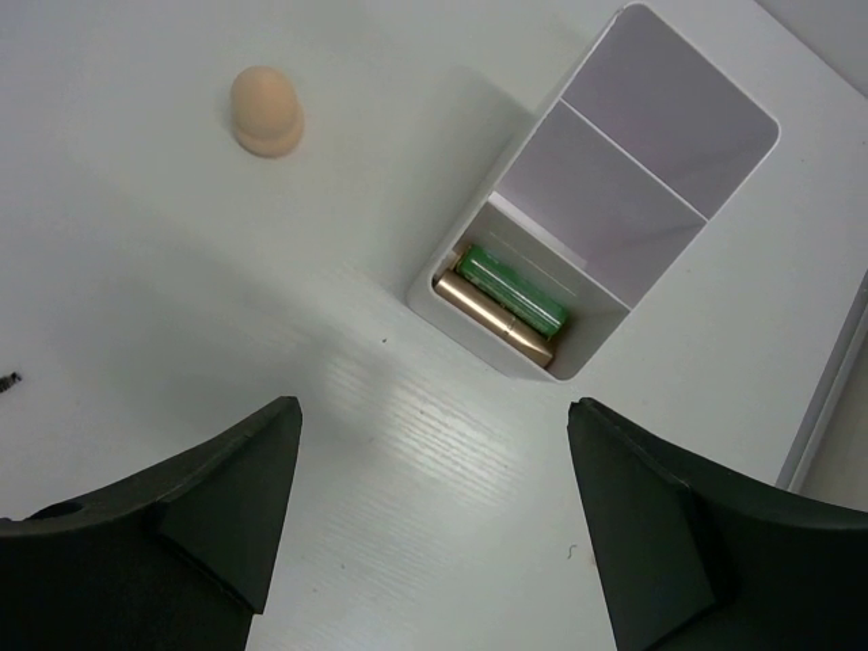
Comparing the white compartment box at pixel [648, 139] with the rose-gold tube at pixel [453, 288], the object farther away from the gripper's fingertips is the white compartment box.
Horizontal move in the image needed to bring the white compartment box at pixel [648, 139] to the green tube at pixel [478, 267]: left.
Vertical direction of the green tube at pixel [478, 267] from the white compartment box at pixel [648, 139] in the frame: down
